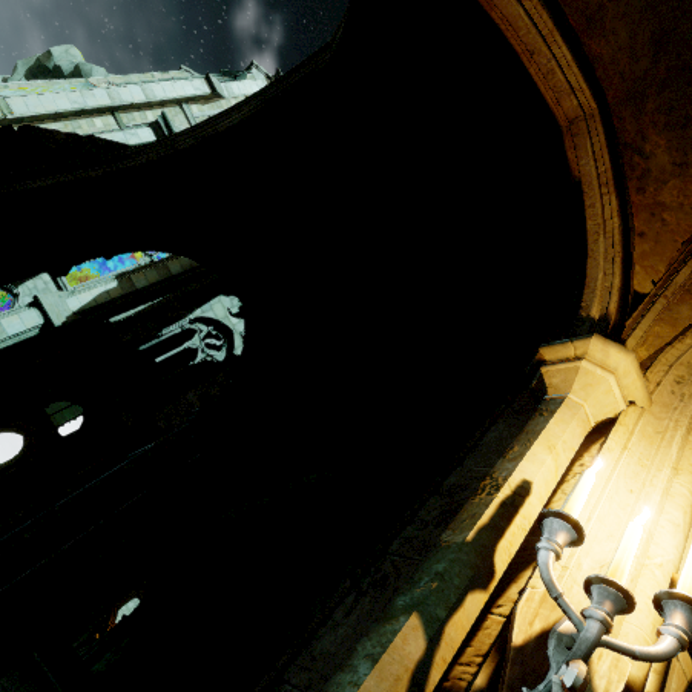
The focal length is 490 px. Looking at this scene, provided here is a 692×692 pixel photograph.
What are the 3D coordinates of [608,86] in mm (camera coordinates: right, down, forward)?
(1726, -1700, 3364)

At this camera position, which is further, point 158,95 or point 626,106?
point 158,95

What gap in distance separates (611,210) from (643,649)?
2.52 m

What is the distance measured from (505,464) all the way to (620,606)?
2.20 ft

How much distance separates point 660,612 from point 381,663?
2.49ft

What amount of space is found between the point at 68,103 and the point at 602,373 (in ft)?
77.8

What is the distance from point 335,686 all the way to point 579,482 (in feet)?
3.09

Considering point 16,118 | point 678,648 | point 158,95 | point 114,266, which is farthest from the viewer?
point 114,266

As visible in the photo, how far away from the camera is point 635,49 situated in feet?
11.0

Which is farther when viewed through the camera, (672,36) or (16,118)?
(16,118)

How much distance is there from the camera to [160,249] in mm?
5628

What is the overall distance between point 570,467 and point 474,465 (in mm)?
450

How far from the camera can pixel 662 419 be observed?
222cm

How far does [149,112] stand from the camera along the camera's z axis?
2275 centimetres

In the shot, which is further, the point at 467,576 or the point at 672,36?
the point at 672,36

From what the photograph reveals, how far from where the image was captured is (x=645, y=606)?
1506 mm

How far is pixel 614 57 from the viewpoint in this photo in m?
3.33

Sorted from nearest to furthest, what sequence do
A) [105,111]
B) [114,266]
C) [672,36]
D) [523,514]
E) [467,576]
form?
[467,576] → [523,514] → [672,36] → [105,111] → [114,266]

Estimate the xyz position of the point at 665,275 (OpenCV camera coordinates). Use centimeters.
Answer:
(191, -41, 302)

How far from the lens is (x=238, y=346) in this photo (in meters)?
22.8

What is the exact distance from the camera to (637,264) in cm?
306

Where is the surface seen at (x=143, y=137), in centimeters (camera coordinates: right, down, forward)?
(-660, -671, 1607)

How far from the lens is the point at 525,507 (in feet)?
5.60
